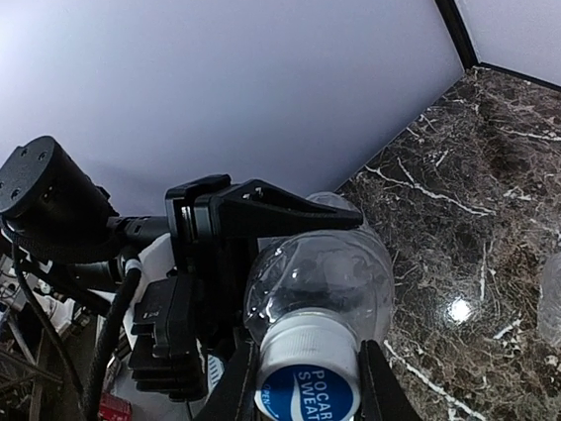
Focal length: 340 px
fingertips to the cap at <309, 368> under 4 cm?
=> yes
